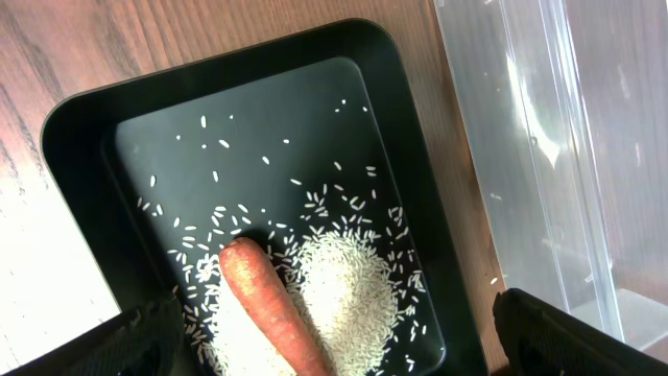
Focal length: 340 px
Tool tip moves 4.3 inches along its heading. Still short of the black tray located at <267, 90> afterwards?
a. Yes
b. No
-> a
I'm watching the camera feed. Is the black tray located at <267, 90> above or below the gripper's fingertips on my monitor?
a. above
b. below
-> a
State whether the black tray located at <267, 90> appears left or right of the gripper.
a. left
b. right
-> a
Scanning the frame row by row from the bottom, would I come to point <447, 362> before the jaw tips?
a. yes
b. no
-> a
